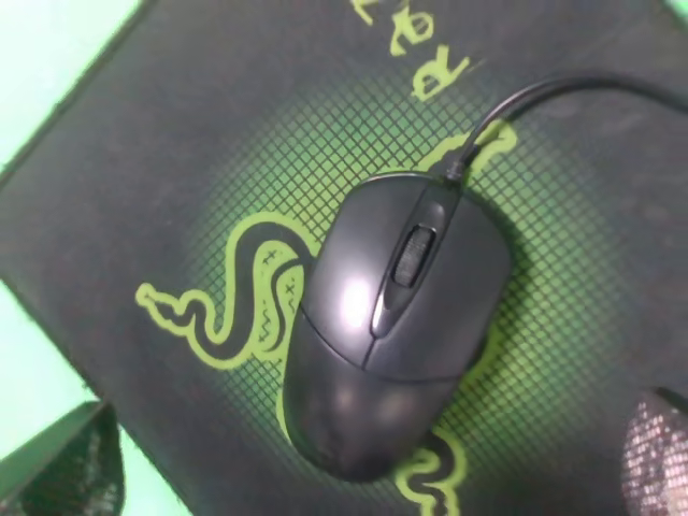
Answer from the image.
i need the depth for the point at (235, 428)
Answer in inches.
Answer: It's 10.1 in away.
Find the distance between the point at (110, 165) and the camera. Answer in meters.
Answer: Somewhere near 0.250 m.
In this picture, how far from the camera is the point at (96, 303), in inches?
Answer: It's roughly 10.4 in from the lens.
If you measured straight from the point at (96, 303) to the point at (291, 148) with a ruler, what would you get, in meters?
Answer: The distance is about 0.106 m.
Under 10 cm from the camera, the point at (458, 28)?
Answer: No
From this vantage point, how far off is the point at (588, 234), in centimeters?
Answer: The camera is 20.6 cm from the point at (588, 234).
